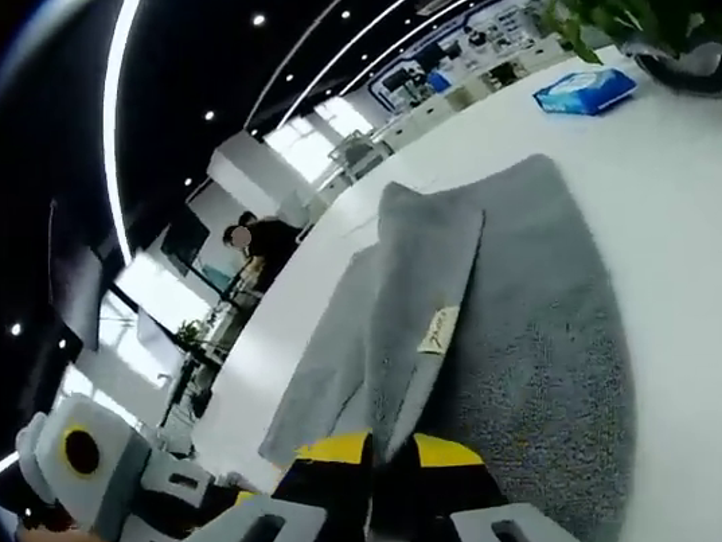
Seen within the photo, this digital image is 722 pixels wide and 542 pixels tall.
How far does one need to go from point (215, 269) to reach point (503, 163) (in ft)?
6.439

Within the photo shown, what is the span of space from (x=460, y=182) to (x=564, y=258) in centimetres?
26.7

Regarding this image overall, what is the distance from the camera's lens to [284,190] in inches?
170.23

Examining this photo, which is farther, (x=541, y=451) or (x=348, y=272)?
(x=348, y=272)

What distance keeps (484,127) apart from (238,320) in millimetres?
2132

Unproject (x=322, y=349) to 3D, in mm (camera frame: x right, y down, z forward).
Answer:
(-48, 93, 330)

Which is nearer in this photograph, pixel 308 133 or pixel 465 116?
pixel 465 116

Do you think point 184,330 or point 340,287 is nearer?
point 340,287

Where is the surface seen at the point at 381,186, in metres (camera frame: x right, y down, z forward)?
(0.056, -0.250, 0.809)

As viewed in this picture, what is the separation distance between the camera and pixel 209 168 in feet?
13.177

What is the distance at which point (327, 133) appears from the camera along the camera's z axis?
606.1cm

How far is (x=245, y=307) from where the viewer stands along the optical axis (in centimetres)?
209.7

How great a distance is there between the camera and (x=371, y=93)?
234.30 inches

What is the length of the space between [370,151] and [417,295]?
9.429ft

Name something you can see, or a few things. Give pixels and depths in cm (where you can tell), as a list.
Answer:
- plant (648, 12)
- blue packet (588, 92)
- table (710, 225)
- label (437, 328): 17.0 cm

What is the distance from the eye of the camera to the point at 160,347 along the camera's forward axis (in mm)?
813

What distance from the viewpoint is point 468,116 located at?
73.1cm

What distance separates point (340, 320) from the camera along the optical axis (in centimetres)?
34.4
